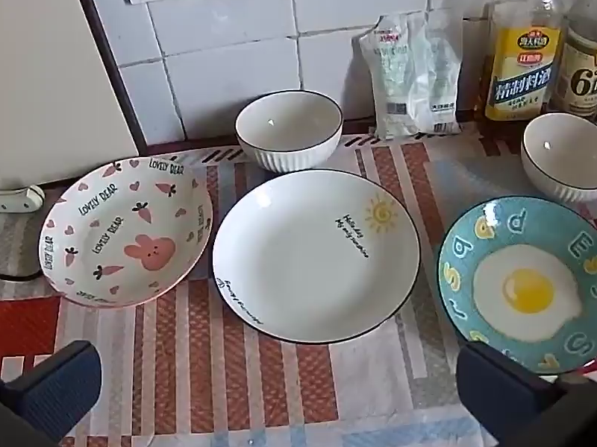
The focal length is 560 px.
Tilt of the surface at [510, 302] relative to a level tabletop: 2°
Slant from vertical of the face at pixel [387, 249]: 65°
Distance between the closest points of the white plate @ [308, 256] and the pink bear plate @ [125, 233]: 1.8 cm
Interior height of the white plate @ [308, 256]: 2.6 cm
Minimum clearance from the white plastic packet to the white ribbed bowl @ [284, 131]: 4.0 cm
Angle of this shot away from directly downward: 37°
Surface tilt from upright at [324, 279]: 87°
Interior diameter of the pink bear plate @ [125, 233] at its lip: 18.3 cm
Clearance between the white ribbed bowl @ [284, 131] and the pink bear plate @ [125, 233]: 5.5 cm
